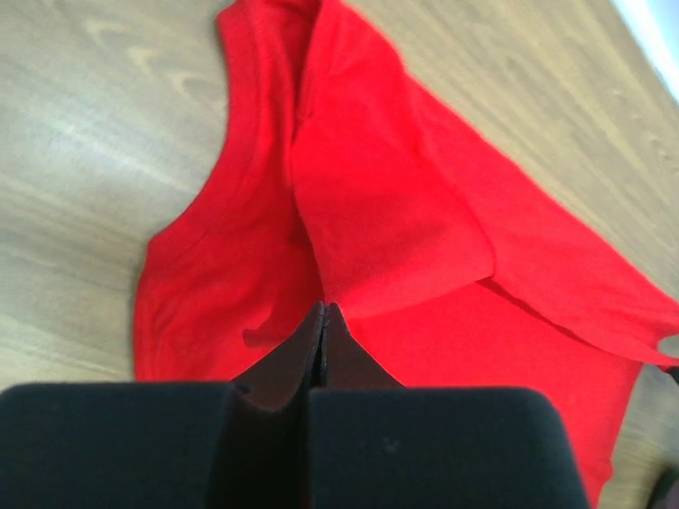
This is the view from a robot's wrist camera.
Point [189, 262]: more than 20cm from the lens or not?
yes
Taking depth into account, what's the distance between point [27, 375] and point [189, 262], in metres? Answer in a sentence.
Taking depth into account, point [27, 375] and point [189, 262] are 0.103m apart.
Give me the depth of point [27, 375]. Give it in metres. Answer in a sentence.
Point [27, 375] lies at roughly 0.222m from the camera.
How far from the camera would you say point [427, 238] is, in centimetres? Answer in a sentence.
The distance from the camera to point [427, 238] is 30.3cm.
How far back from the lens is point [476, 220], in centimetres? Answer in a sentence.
Looking through the camera, point [476, 220] is about 34.8cm away.
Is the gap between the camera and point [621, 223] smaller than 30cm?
no
